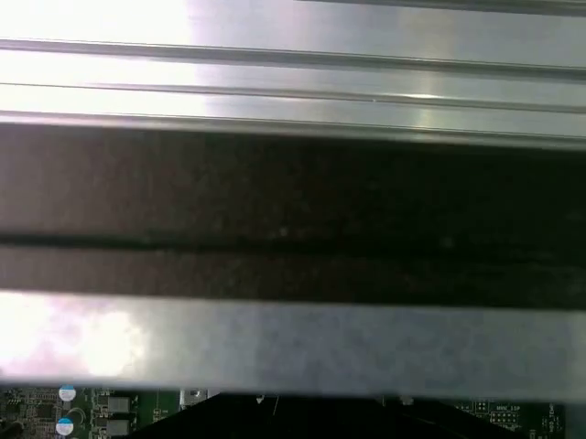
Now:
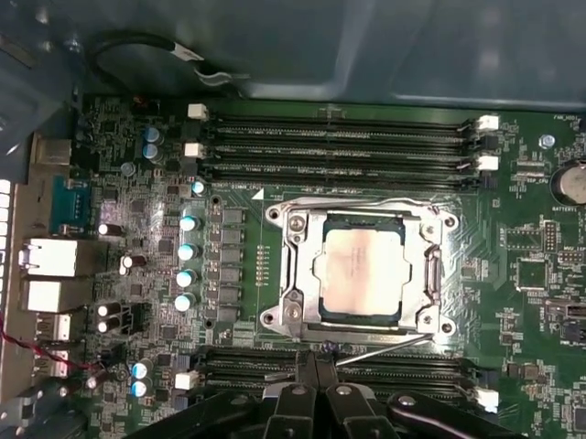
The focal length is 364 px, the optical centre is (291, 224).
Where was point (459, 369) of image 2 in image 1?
out of view
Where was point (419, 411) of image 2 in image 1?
on the gripper
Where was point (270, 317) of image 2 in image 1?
out of view
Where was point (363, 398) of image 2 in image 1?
on the gripper
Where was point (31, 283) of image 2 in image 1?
out of view
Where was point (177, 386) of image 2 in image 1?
out of view
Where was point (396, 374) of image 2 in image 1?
out of view
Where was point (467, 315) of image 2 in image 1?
out of view
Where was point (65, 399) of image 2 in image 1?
out of view
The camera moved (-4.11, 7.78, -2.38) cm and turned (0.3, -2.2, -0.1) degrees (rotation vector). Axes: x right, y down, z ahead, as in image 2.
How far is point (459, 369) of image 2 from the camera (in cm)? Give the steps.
In image 1: out of view, so can't triangulate
Estimated depth ≈ 18.8 cm
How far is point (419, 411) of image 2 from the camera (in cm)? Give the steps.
In image 1: it moves with the camera, so can't triangulate
Estimated depth ≈ 9.9 cm
